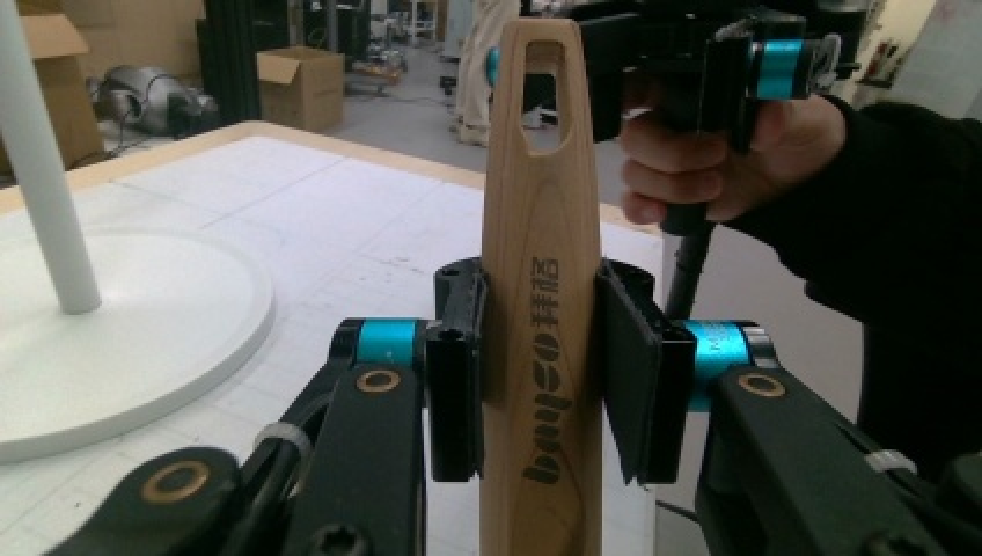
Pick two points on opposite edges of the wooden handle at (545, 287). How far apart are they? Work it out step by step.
True span ~ 1.7 cm
Edges: (489, 287), (594, 287)
Span in pixels = 594 - 489 = 105 px
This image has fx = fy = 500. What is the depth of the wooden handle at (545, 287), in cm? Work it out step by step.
Depth = focal length * true span / span in pixels = 500 * 1.7 / 105 = 8.1 cm
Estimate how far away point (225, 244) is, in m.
0.38
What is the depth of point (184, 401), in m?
0.26
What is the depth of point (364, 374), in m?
0.07
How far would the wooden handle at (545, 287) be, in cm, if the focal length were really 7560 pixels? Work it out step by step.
Depth = focal length * true span / span in pixels = 7560 * 1.7 / 105 = 122.4 cm
